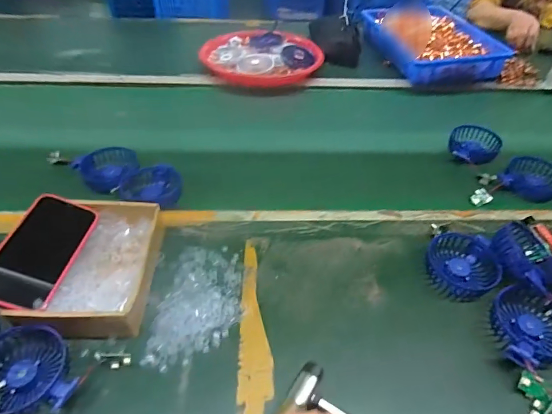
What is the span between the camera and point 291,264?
0.522 m

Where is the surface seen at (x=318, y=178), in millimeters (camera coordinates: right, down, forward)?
(109, -74, 992)

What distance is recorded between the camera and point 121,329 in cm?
44.1

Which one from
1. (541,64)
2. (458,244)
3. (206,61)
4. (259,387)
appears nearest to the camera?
(259,387)

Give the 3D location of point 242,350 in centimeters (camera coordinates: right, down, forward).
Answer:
(-3.8, 16.3, 43.9)

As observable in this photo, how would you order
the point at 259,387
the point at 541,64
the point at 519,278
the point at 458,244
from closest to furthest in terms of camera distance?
the point at 259,387 → the point at 519,278 → the point at 458,244 → the point at 541,64

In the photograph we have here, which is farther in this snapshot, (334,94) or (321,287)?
(334,94)

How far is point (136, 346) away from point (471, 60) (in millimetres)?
873

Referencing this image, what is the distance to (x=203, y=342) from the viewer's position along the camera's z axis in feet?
1.433

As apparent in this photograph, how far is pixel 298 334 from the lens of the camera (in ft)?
1.527

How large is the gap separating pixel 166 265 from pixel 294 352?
0.655ft

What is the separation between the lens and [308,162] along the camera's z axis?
981 millimetres

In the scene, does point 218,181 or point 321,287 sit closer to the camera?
point 321,287

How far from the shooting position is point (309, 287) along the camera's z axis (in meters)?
0.502

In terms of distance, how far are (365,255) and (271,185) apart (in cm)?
49.3

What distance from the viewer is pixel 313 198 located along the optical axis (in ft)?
3.295

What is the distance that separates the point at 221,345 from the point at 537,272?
38.6cm

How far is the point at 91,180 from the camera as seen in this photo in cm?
61.9

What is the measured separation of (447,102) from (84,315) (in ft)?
2.955

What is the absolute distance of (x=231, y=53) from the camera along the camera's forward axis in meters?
0.932

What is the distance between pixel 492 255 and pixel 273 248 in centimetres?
28.9

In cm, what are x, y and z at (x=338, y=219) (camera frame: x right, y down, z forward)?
(9.5, 1.9, 58.1)
